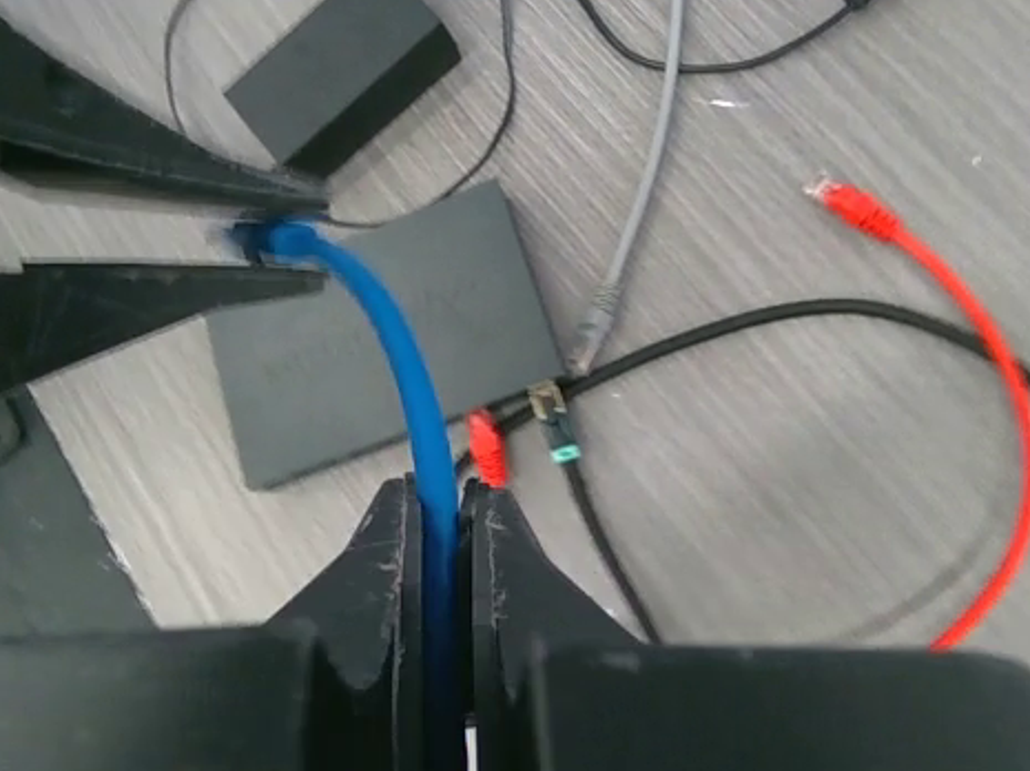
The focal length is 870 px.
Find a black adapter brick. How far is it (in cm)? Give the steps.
Position in the image: (373, 47)
Opposite edges: (265, 146), (422, 2)
Span in the image = √((422 - 265)² + (146 - 2)²) = 213 px
True span ≈ 10.1 cm
Depth = focal length · true span / span in the image = 870 · 10.1 / 213 = 41.3 cm
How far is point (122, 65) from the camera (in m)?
0.493
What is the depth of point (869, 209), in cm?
36.8
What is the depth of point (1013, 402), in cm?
35.2
